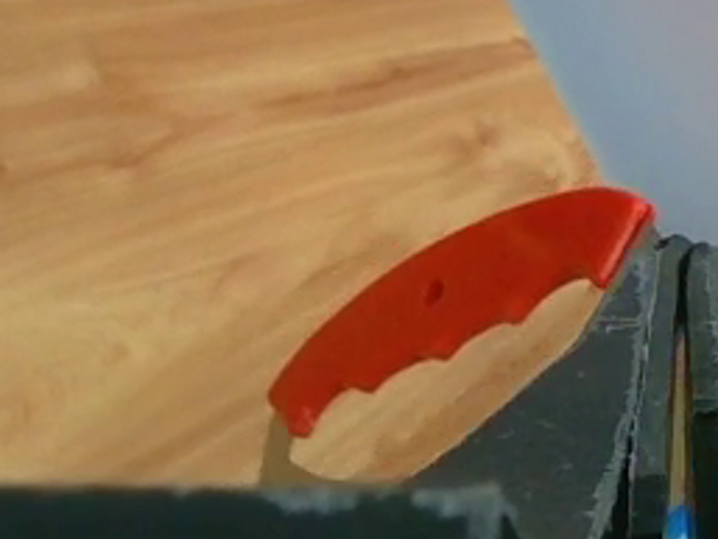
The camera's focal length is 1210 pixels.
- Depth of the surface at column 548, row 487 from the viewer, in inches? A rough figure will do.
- Around 3 inches.
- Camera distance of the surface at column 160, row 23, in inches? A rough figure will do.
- Close to 25 inches.
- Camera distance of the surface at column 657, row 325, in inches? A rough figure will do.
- I'd estimate 4 inches.
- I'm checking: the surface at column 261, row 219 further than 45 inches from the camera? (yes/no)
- No.
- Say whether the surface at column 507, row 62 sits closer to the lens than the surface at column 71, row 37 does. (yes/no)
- No.
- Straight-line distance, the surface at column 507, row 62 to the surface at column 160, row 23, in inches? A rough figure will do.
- They're about 10 inches apart.
